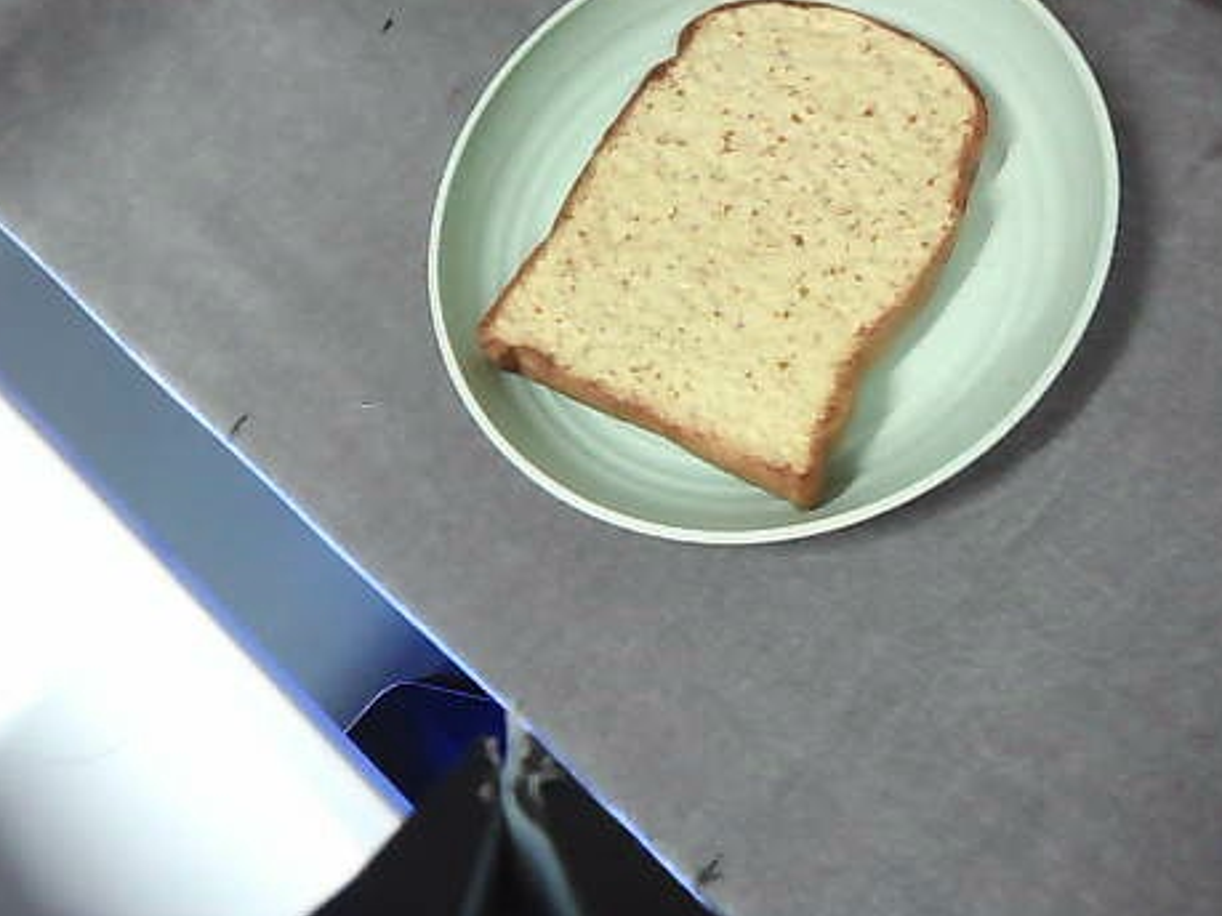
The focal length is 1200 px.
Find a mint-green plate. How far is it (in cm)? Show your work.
Location: (1002, 326)
Edges: (432, 230), (1114, 230)
Apparent size = 1114 - 432 = 682 px
True size ≈ 19.7 cm
Depth = focal length × true size / apparent size = 1200 × 19.7 / 682 = 34.7 cm
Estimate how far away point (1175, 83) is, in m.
0.35
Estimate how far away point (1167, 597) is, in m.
0.32
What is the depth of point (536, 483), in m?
0.36
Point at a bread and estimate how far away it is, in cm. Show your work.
Location: (752, 227)
Edges: (643, 423), (857, 15)
Apparent size = √((857 - 643)² + (423 - 15)²) = 461 px
True size ≈ 14.4 cm
Depth = focal length × true size / apparent size = 1200 × 14.4 / 461 = 37.5 cm
